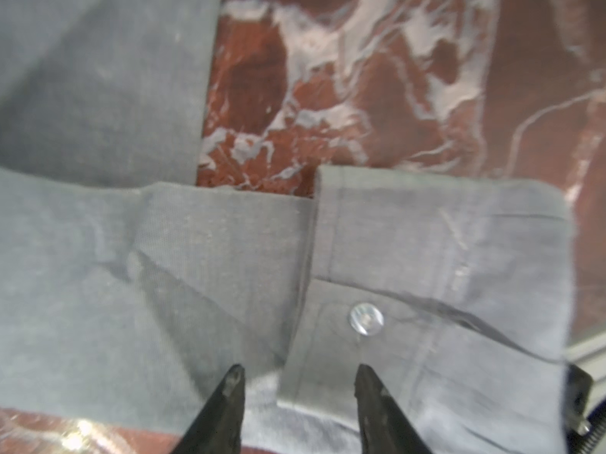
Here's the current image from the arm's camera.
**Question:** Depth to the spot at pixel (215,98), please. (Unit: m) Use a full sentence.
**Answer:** The distance from the camera to the spot at pixel (215,98) is 0.076 m.

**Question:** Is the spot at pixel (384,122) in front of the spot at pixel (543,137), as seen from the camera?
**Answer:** yes

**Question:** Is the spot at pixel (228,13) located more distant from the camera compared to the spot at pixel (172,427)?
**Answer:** no

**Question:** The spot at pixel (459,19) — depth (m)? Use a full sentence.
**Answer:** The camera depth at the spot at pixel (459,19) is 0.089 m.

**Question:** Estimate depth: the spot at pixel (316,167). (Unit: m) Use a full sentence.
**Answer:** The camera's distance to the spot at pixel (316,167) comes out to 0.090 m.

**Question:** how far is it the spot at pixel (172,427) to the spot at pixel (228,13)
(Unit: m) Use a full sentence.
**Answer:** distance from the spot at pixel (172,427) to the spot at pixel (228,13) is roughly 0.127 m

